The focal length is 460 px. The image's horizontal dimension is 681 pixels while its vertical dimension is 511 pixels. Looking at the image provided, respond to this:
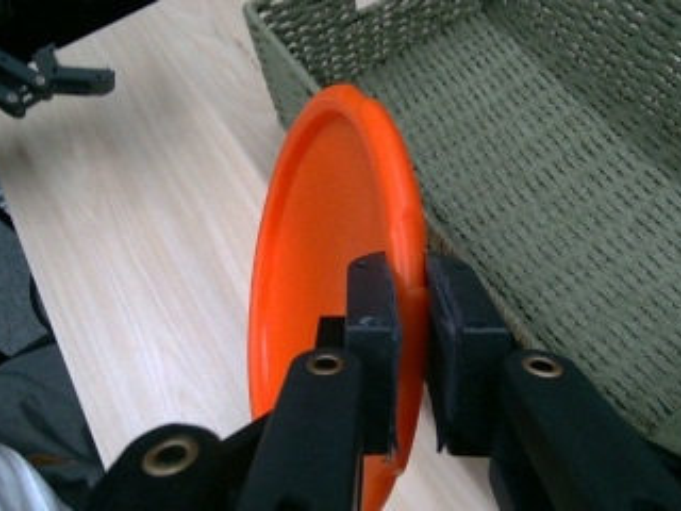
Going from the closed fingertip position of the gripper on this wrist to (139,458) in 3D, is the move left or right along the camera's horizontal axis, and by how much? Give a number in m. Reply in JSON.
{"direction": "left", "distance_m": 0.037}

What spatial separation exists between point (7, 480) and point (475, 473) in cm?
37.9

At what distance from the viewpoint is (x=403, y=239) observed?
0.315 feet

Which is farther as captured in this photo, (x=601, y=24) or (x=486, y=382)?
(x=601, y=24)

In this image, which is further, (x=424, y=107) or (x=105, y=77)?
(x=424, y=107)

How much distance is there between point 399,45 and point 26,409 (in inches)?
19.25

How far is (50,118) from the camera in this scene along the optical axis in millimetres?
473

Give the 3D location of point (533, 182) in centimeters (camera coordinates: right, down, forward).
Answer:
(15.8, -6.0, 37.3)

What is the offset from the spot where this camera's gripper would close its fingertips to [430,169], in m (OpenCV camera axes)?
(0.063, -0.079, 0.277)

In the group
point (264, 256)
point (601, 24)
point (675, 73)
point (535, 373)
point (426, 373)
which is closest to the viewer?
point (535, 373)

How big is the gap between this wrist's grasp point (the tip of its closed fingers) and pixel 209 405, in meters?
0.270

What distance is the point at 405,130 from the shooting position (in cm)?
40.7

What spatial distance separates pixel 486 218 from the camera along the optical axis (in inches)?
14.37

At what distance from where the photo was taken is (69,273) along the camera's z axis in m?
0.396

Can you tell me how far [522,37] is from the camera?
43.4 centimetres

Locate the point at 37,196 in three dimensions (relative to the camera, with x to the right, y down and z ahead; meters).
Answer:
(-0.278, -0.054, 0.434)

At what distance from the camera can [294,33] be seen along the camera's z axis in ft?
1.187

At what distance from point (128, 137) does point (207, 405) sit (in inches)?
10.64

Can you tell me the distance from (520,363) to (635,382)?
30.0 centimetres

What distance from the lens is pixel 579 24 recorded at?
0.390 meters

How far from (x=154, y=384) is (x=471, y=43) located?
40.9cm

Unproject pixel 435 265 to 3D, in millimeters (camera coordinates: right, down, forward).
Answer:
(20, 2, 95)

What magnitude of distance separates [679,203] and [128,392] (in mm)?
447

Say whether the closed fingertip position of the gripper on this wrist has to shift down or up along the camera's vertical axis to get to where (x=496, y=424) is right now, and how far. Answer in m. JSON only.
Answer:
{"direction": "down", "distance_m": 0.020}

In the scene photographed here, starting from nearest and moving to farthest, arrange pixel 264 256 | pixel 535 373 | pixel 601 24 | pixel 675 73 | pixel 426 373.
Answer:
pixel 535 373, pixel 426 373, pixel 264 256, pixel 675 73, pixel 601 24

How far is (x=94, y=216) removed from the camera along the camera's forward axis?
41.7 centimetres

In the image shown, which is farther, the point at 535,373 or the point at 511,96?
the point at 511,96
